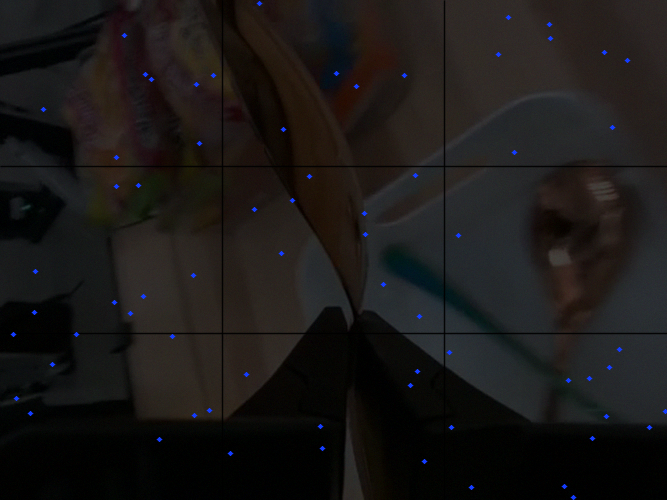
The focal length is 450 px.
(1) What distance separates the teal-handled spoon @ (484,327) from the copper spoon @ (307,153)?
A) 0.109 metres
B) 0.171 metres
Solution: B
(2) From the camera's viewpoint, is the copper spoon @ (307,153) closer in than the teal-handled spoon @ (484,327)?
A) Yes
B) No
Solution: A
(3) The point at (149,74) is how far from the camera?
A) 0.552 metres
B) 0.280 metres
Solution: B
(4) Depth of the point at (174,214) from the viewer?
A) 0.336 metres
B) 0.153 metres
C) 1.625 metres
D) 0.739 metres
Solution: A
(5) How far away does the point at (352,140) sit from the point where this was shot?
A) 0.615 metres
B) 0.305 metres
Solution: B
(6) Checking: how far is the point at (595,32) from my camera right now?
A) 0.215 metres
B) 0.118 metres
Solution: A
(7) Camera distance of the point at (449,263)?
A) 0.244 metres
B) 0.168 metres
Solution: A
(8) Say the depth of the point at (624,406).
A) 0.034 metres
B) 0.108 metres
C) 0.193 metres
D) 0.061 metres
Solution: C
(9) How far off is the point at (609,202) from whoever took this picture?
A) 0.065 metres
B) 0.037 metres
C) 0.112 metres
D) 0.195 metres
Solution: D
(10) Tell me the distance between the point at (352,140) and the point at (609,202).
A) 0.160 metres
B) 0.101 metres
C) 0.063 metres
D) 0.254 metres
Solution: A
